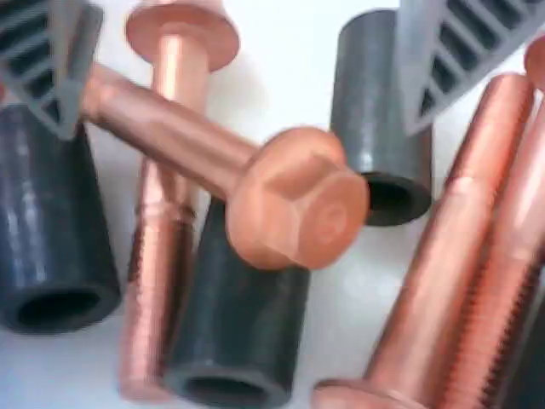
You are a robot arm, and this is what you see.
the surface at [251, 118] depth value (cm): 19.5
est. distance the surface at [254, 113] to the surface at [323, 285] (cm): 9.1
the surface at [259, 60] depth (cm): 18.8
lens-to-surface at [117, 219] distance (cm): 18.8
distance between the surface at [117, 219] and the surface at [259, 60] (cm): 10.4
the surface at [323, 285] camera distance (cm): 18.3
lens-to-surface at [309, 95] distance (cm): 18.9
